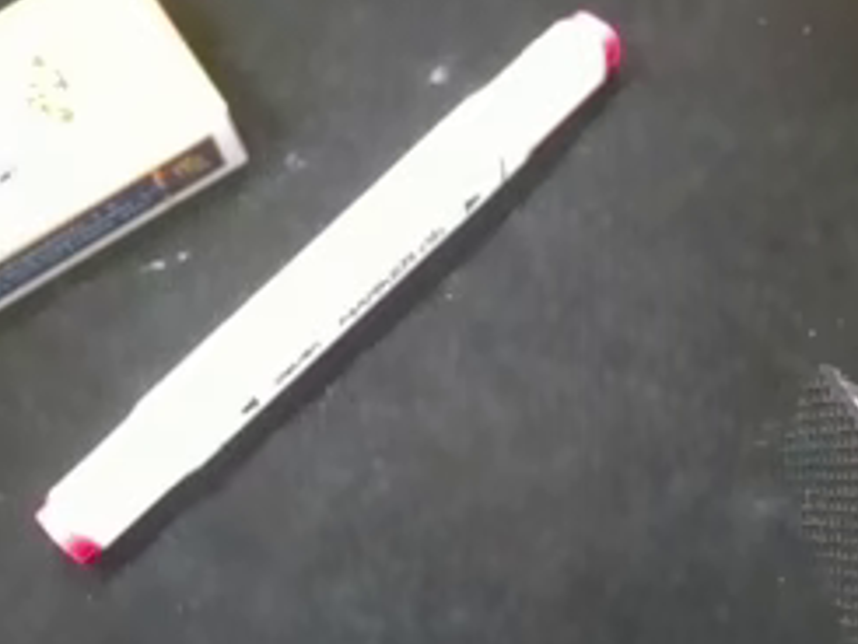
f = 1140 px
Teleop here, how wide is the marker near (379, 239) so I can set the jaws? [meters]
~0.017m
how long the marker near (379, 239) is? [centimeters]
~15.0cm
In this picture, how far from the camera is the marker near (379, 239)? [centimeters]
~22.3cm
